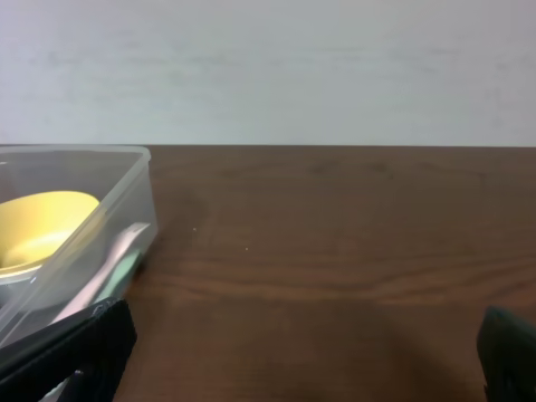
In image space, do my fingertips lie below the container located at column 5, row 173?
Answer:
yes
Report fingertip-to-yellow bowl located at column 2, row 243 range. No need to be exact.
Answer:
approximately 36 centimetres
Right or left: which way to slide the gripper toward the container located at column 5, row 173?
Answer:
left
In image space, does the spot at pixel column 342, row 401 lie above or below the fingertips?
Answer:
below
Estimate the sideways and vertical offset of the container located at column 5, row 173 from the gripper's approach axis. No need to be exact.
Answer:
left 31 centimetres, then down 6 centimetres
